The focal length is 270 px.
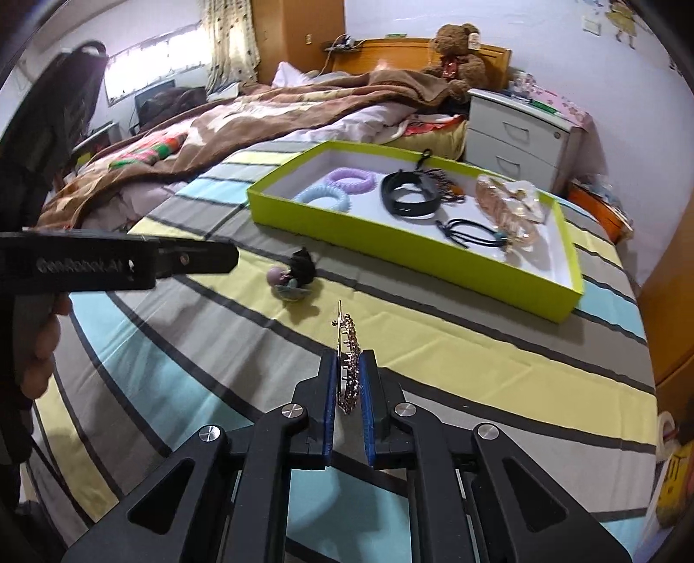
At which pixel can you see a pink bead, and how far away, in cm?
(276, 276), 17.3 cm

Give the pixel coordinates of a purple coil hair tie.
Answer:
[351,178]

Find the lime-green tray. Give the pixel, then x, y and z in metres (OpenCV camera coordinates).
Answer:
[456, 264], at (0.072, -0.011, 0.165)

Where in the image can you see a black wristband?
[408, 197]

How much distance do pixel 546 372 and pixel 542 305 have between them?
1.81 inches

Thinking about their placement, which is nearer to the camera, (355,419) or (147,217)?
(355,419)

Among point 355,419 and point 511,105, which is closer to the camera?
point 355,419

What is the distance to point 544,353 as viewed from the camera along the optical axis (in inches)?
5.38

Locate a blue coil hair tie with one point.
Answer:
[322, 192]

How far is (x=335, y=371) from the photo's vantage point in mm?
100

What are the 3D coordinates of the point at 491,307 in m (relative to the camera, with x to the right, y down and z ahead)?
(0.100, 0.017, 0.165)

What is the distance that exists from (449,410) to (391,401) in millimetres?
63

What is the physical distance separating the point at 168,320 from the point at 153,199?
45.7 centimetres

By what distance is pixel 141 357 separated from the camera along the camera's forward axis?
0.467ft

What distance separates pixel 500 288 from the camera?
0.523ft

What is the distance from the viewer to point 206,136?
74.6 cm

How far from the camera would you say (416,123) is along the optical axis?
839 mm

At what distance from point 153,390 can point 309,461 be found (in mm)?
131

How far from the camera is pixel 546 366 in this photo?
5.13 inches

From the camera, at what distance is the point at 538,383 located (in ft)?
0.406

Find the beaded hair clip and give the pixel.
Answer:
(348, 364)

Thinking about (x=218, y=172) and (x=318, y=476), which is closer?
(x=318, y=476)

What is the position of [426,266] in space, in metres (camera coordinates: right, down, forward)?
(0.055, -0.011, 0.180)
